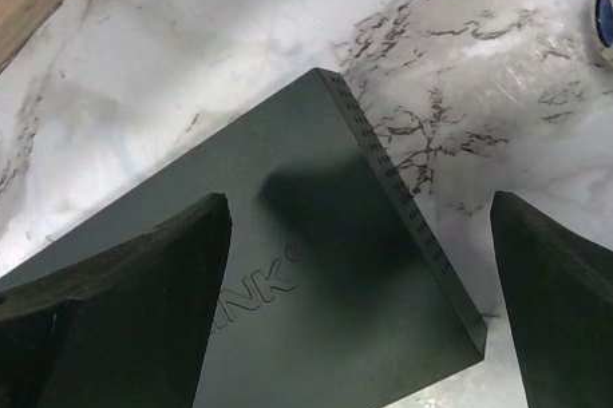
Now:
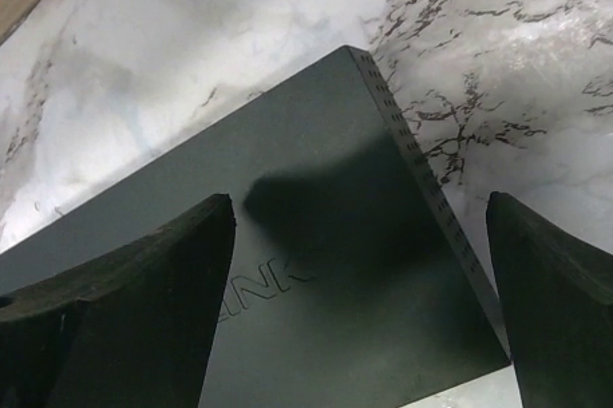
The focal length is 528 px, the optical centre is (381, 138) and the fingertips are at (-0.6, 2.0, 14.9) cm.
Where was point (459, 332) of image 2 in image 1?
[433, 332]
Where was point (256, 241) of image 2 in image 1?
[240, 254]
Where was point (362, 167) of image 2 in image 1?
[335, 180]
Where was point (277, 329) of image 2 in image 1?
[263, 338]
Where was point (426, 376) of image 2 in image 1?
[404, 376]
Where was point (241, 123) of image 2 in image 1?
[222, 144]
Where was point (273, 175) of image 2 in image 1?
[254, 190]
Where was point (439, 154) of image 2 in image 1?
[410, 166]
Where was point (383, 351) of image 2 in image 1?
[364, 354]
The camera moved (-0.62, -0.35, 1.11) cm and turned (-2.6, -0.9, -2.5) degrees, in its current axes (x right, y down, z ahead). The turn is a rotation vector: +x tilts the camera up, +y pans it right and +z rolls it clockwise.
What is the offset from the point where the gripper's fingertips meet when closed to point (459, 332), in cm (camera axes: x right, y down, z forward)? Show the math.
Same point in image 1: (433, 332)
Lens distortion: small
With the camera's turn undone = (433, 332) rotated by (2.6, 0.9, 2.5) degrees = (433, 308)
Parallax in x = 433 - 459 = -26 px
Pixels from centre = 433 - 381 = 52 px
Depth = (focal length * move right - pixels from centre * move ahead) / parallax = (528 * (-0.62) - 52 * 1.11) / (-26) = (-327.36 - 57.72) / (-26) = -385.08 / (-26) = 14.8 cm
Right of the camera = (x - centre x) * depth / focal length = (459 - 381) * 14.8 / 528 = 2.2 cm
Down from the camera = (y - centre y) * depth / focal length = (332 - 138) * 14.8 / 528 = 5.4 cm
Offset = (right, down, depth) - fingertips = (2.2, 5.4, 14.8) - (-0.6, 2.0, 14.9) = (2.8, 3.4, -0.1) cm
Would closing now pinch that exact spot? no
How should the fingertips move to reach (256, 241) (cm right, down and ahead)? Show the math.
Same point in image 1: (240, 254)
Lens distortion: small
With the camera's turn undone = (240, 254) rotated by (2.6, 0.9, 2.5) degrees = (246, 223)
Parallax in y = 223 - 241 = -18 px
Pixels from centre = 223 - 138 = 85 px
Depth = (focal length * move down - pixels from centre * move ahead) / parallax = (528 * (-0.35) - 85 * 1.11) / (-18) = (-184.8 - 94.35) / (-18) = -279.15 / (-18) = 15.5 cm
Right of the camera = (x - centre x) * depth / focal length = (256 - 381) * 15.5 / 528 = -3.7 cm
Down from the camera = (y - centre y) * depth / focal length = (241 - 138) * 15.5 / 528 = 3.0 cm
Offset = (right, down, depth) - fingertips = (-3.7, 3.0, 15.5) - (-0.6, 2.0, 14.9) = (-3.1, 1.0, 0.6) cm
Would closing now pinch that exact spot? maybe
